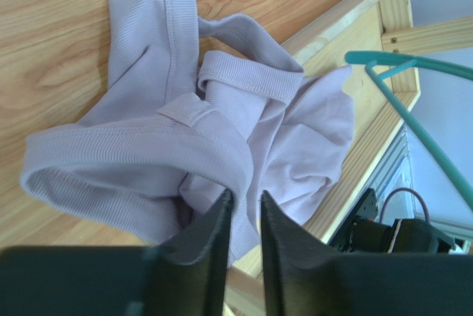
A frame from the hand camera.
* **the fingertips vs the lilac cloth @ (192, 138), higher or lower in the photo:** lower
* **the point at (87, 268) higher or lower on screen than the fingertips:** lower
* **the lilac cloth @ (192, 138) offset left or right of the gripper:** 0.029 m left
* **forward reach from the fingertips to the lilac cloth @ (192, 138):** 0.025 m
